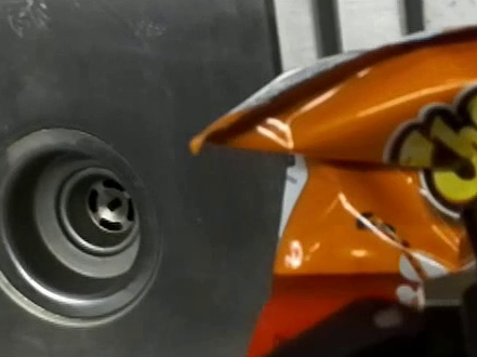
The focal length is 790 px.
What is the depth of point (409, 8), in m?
0.26
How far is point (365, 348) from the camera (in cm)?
11.2
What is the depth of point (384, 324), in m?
0.12
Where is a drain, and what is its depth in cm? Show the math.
Position in the image: (62, 213)
Opposite edges: (41, 130), (90, 324)
Apparent span = sqrt((90 - 41)^2 + (324 - 130)^2) = 200 px
True span: about 11.8 cm
Distance from the camera = focal length * true span / apparent span = 790 * 11.8 / 200 = 46.6 cm
